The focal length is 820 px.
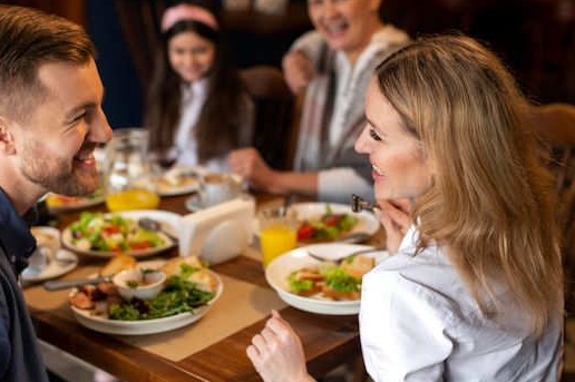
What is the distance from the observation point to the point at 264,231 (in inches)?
72.0

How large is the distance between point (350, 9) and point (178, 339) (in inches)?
58.7

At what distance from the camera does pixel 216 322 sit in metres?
1.53

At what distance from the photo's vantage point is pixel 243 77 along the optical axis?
10.0 feet

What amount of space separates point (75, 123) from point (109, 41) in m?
3.56

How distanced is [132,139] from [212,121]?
0.68 m

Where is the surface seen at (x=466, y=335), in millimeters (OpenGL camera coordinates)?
(264, -214, -1216)

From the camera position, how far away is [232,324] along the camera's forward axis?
1518 millimetres

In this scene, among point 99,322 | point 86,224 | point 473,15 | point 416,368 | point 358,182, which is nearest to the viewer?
point 416,368

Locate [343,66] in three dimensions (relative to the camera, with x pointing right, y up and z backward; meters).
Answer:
(0.19, 0.42, -2.74)

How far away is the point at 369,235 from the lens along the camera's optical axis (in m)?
1.95

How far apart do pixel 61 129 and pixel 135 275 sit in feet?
1.26

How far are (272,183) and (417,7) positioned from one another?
361 centimetres

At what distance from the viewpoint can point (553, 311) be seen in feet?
4.44

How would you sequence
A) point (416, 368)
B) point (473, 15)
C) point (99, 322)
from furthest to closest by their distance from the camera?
point (473, 15) → point (99, 322) → point (416, 368)

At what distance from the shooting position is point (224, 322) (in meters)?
1.53

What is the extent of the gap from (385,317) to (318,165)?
1.64 meters

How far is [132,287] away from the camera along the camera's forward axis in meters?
1.54

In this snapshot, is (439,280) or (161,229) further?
(161,229)

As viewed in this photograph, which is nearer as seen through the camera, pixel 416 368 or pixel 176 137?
pixel 416 368

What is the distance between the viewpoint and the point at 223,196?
2108 millimetres

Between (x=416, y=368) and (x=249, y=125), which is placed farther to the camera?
(x=249, y=125)

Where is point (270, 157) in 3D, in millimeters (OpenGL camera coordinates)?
(-65, 125, -3055)
